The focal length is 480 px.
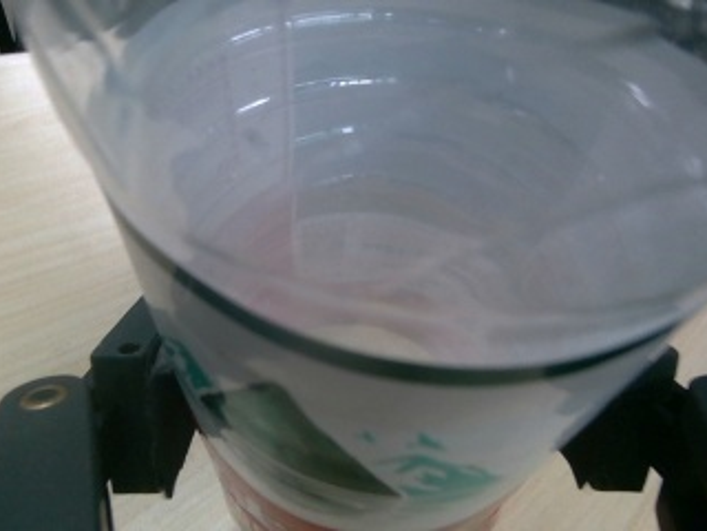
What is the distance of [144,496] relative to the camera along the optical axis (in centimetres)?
16.1

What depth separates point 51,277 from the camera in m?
0.217

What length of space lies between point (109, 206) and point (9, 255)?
5.7 cm

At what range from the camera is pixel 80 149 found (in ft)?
0.863

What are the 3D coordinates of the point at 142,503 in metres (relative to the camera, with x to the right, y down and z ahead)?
(-0.073, 0.083, 0.160)

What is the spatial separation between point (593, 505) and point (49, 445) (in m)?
0.210

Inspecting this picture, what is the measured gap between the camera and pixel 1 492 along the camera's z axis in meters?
0.046

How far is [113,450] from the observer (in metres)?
0.066

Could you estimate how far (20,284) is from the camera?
211mm

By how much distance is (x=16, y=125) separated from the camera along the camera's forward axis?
0.296 metres

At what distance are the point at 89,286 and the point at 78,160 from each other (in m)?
0.108

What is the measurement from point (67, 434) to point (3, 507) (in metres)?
0.010

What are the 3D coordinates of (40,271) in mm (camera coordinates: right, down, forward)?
(-151, 3, 218)

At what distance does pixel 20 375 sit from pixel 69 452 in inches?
6.51

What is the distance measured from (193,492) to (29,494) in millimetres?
135

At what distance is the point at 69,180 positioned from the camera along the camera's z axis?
0.881 ft

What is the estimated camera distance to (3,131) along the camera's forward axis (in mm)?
288

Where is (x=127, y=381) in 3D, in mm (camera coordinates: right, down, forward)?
(-32, 16, 65)
